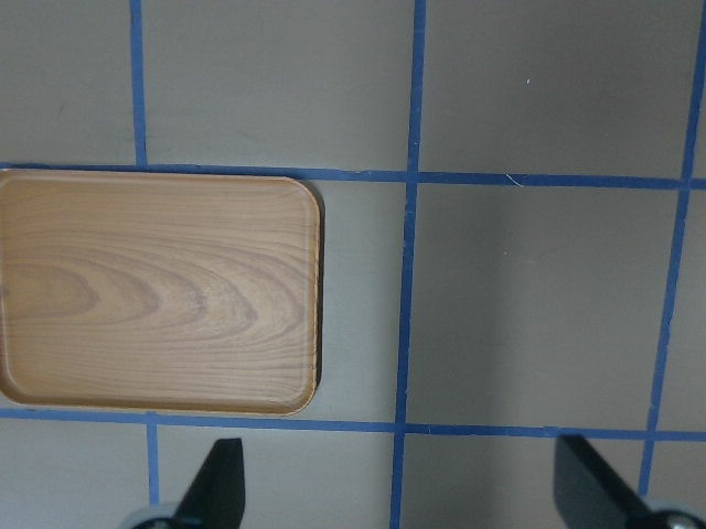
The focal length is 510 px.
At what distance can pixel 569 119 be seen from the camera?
445 mm

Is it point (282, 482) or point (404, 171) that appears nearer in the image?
point (404, 171)

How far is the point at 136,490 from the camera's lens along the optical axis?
0.511 metres

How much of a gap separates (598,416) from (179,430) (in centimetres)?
40.6

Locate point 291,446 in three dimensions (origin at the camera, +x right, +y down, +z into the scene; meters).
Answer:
(-0.065, 0.180, 0.500)

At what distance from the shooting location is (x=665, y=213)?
17.97 inches

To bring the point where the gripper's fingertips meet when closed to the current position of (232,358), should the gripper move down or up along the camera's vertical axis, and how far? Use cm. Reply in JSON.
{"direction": "down", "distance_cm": 3.2}

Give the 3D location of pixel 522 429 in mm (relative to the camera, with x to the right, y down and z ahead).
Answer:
(159, 160, 493)

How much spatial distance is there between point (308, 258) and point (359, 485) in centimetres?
23.3

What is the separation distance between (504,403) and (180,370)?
0.312 metres

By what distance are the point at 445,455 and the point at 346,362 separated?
0.444ft

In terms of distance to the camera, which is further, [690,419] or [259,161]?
[690,419]

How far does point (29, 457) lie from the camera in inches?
19.96

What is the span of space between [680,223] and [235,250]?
0.403m

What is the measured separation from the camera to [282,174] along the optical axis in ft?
1.501

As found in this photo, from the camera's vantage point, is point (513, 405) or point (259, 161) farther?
point (513, 405)

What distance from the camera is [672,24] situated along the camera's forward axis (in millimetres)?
430

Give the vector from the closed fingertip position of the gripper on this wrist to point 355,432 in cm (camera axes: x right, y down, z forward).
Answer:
(-1.4, 10.6, 33.6)

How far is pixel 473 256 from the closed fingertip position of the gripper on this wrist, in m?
0.327

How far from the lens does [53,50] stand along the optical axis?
443 mm

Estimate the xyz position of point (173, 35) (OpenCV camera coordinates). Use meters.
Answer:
(-0.159, -0.197, 0.440)

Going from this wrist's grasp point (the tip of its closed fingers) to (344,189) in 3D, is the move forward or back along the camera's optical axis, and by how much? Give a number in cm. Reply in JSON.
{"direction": "forward", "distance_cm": 29.8}

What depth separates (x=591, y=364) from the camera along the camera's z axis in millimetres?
481

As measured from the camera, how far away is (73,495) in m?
0.514

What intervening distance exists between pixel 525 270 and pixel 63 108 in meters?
0.440
